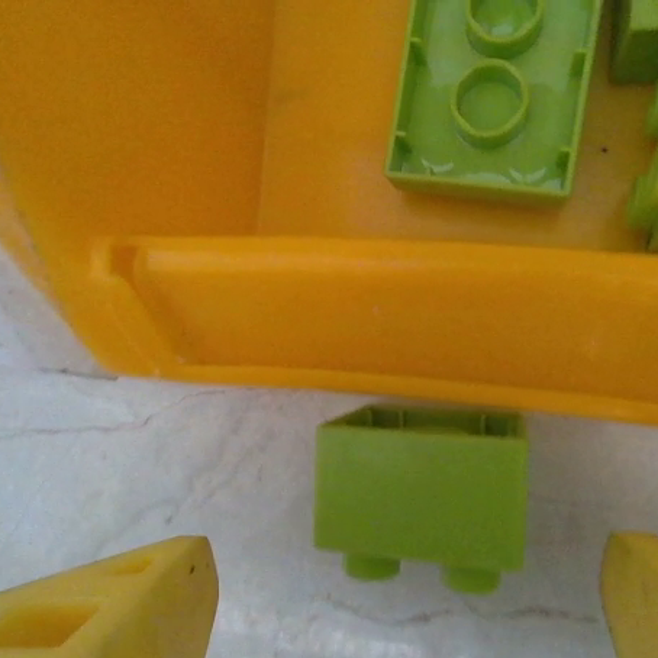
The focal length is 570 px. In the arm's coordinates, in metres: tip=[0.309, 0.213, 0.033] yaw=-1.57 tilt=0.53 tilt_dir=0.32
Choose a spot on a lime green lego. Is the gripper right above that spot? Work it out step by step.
Lime green lego: pixel (421, 493)
Going straight down, the gripper lands at: (406, 564)
Gap right in the picture ≈ 0.004 m
Gap up in the picture ≈ 0.014 m
Picture right, in the arm's axes = (cos(yaw), sin(yaw)) = (cos(-1.57), sin(-1.57)) = (0.001, -1.000)
Picture up, in the arm's axes = (-sin(yaw), cos(yaw)) = (1.000, 0.001)
Move = gap right · picture right + gap up · picture up = 0.004 · (0.001, -1.000) + 0.014 · (1.000, 0.001) = (0.014, -0.004) m
Target = tip + move = (0.309, 0.213) + (0.014, -0.004) = (0.323, 0.209) m
Length of the move = √(0.014² + (-0.004)²) = 0.015 m
Lined up (within 0.02 m)? 0.015 < 0.02, so yes
